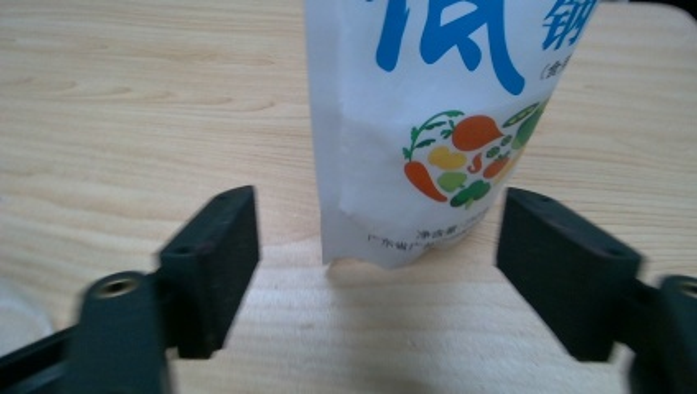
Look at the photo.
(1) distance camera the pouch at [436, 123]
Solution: 0.105 meters
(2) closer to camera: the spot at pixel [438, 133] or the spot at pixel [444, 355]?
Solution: the spot at pixel [438, 133]
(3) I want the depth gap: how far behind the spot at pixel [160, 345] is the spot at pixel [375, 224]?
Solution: 0.088 meters
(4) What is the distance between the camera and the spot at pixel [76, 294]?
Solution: 0.158 meters
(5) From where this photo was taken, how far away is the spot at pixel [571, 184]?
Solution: 0.195 meters
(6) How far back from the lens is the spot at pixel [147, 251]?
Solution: 0.173 meters
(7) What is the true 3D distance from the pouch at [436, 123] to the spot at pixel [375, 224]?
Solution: 0.050 meters
